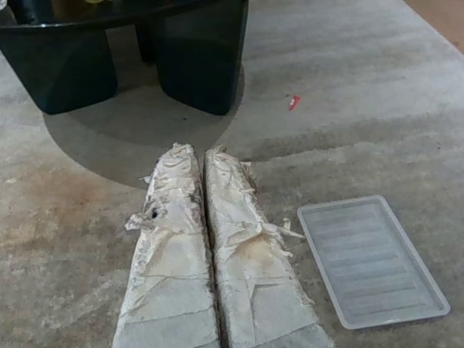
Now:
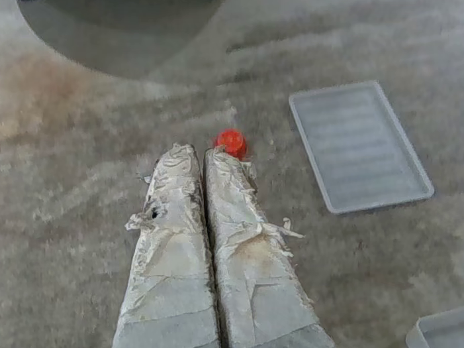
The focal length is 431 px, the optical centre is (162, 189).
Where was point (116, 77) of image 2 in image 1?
[131, 187]
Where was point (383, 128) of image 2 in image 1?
[392, 242]
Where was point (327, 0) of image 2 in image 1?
[329, 120]
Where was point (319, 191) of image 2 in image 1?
[332, 306]
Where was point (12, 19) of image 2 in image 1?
[37, 132]
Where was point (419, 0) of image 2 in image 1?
[415, 121]
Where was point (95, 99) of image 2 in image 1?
[110, 208]
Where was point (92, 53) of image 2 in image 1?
[109, 164]
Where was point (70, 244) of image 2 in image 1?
out of view
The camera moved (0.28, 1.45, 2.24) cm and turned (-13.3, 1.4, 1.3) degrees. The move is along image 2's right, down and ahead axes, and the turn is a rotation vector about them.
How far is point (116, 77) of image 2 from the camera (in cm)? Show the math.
Match in image 1: (131, 187)
Lens distortion: small
Corrected for the turn = (131, 187) rotated by (13.3, -1.4, -1.3) degrees = (118, 86)
Parallax in y = 86 - 77 = 9 px, too small to triangulate
Depth by eye ≈ 97.9 cm
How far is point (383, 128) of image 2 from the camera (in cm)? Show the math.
Match in image 1: (392, 242)
Lens distortion: small
Corrected for the turn = (392, 242) rotated by (13.3, -1.4, -1.3) degrees = (379, 136)
Parallax in y = 136 - 128 = 8 px, too small to triangulate
Depth by eye ≈ 81.7 cm
